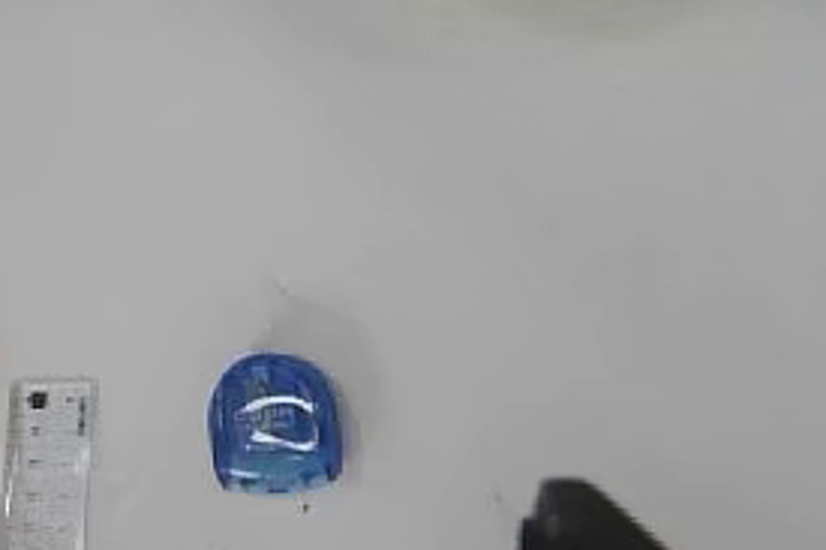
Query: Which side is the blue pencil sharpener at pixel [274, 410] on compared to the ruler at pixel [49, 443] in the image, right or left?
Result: Right.
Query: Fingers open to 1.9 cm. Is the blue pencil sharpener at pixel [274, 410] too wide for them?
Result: Yes.
